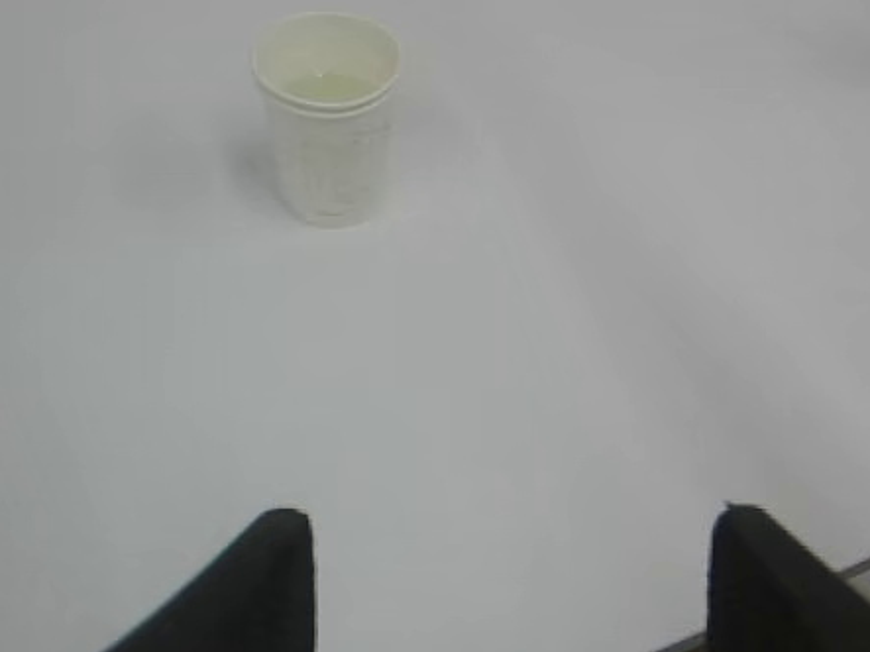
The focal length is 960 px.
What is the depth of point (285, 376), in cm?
44.6
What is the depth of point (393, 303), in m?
0.481
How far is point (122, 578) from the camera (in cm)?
37.7
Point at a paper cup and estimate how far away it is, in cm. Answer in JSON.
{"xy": [332, 116], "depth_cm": 44.2}
